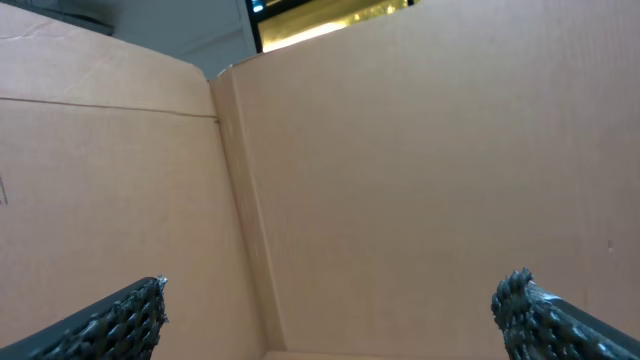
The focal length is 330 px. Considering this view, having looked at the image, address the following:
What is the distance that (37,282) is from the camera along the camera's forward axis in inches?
17.57

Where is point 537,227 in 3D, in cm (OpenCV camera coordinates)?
(41.2, 8.8, 61.3)

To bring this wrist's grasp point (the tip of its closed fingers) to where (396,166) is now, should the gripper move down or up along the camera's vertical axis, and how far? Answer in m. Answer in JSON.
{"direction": "up", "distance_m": 0.065}

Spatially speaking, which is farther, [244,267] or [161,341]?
[244,267]

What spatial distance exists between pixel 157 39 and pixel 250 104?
104.77 inches

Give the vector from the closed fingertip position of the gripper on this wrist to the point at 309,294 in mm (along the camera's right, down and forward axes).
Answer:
(-29, 256, 736)

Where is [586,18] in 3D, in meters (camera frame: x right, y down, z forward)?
(0.448, -0.274, 0.542)

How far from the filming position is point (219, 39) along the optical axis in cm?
263.4

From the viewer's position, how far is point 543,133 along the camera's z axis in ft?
1.931

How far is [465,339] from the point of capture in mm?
695

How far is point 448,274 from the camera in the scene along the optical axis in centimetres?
68.9

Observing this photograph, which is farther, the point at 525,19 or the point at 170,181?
the point at 170,181

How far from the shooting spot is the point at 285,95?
0.779m

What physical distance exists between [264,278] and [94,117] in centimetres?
55.1

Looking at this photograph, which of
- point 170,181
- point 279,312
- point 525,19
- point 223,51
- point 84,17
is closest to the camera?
point 525,19

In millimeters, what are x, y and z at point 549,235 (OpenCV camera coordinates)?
(431, 102, 607)

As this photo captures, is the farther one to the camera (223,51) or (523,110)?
(223,51)

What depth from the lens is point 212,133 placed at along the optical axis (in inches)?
34.18

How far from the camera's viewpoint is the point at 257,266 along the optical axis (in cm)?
88.7

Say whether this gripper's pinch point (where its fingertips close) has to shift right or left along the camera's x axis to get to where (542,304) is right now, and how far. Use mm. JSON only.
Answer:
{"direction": "right", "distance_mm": 53}

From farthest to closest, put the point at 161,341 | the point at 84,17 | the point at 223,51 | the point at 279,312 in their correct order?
the point at 84,17 → the point at 223,51 → the point at 279,312 → the point at 161,341

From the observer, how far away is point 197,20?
268.6 centimetres

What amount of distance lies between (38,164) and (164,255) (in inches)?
10.72

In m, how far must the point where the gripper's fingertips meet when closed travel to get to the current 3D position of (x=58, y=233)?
0.549

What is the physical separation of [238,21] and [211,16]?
0.275 meters

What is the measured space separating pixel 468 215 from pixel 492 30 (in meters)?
0.355

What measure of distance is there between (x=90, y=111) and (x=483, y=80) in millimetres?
713
